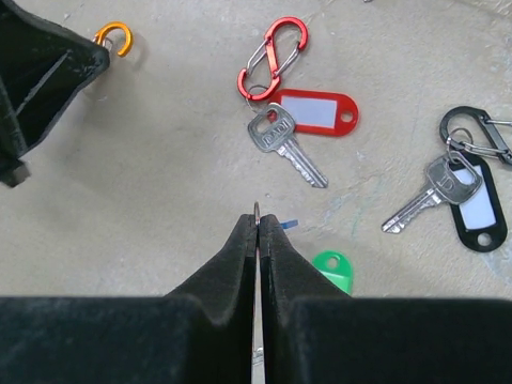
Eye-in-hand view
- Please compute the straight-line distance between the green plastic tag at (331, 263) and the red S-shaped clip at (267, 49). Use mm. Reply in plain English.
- A straight line from the green plastic tag at (331, 263) to the red S-shaped clip at (267, 49) would be 119 millimetres long.
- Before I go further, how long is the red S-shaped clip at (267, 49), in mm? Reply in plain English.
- The maximum extent of the red S-shaped clip at (267, 49) is roughly 51 millimetres.
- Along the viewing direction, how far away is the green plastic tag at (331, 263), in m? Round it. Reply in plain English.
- The green plastic tag at (331, 263) sits 0.22 metres from the camera.
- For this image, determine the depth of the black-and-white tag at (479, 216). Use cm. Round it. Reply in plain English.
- The black-and-white tag at (479, 216) sits 20 centimetres from the camera.
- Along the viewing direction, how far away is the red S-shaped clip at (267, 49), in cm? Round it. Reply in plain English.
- The red S-shaped clip at (267, 49) lies at roughly 23 centimetres from the camera.
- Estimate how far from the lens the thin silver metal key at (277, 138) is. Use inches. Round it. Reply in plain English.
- In this image, the depth of the thin silver metal key at (277, 138) is roughly 9 inches.
